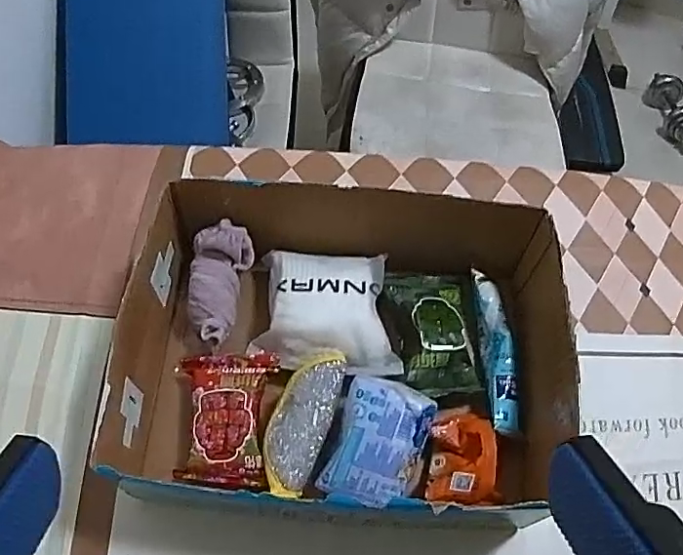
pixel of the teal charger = Not in this picture.
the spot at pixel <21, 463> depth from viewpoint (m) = 0.098
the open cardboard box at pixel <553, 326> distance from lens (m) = 0.466
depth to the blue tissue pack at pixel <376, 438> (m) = 0.437
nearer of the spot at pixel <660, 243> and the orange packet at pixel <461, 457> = orange packet at pixel <461, 457>
